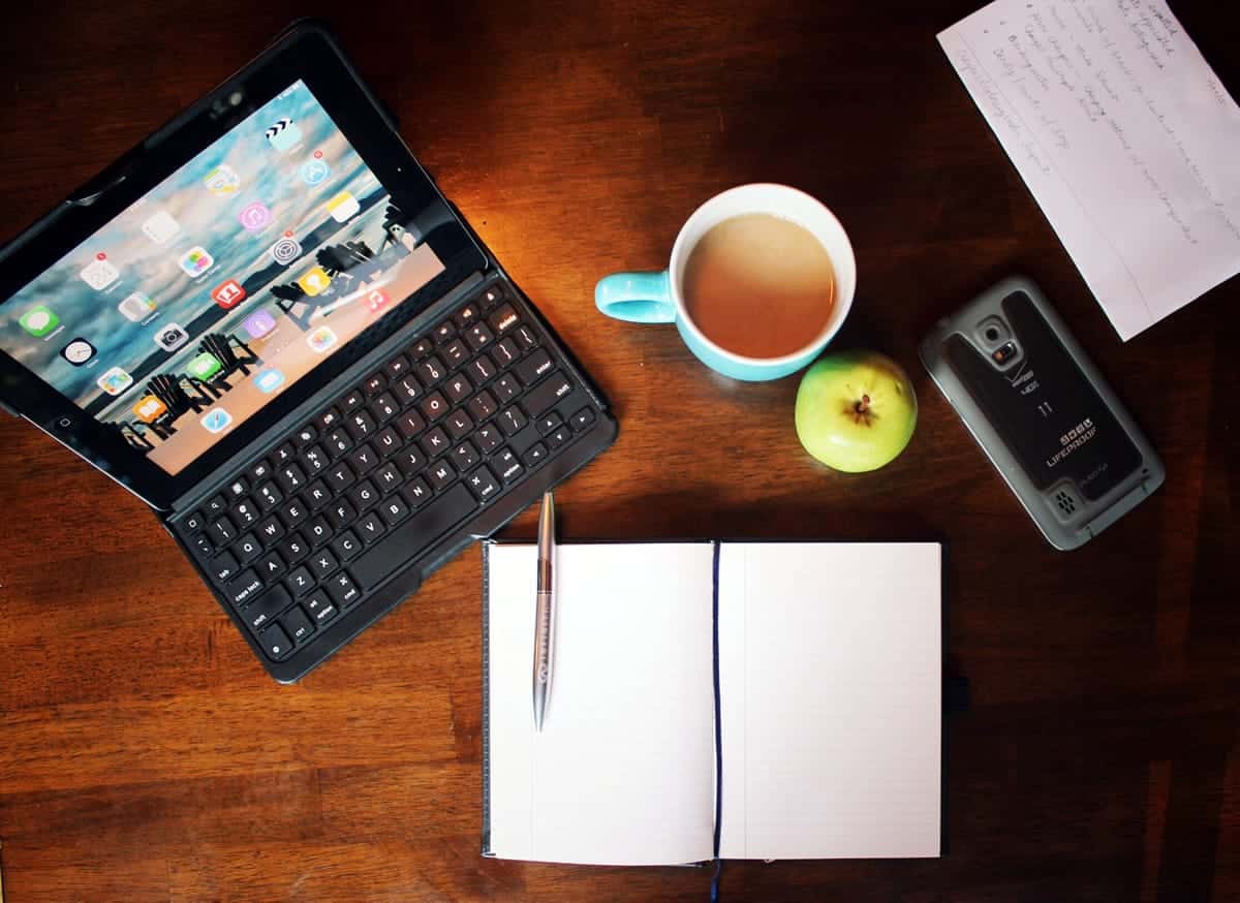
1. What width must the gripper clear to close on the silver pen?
It's about 10 millimeters across.
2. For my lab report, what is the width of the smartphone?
About 80 millimeters.
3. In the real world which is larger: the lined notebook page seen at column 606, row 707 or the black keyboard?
my pick is the black keyboard
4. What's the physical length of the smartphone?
Probably 152 millimeters.
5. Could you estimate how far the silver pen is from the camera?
About 681 millimeters from the camera.
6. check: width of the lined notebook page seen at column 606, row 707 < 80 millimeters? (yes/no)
No.
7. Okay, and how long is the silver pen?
Roughly 134 millimeters at its longest.
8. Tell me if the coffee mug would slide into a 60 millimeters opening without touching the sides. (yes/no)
No.
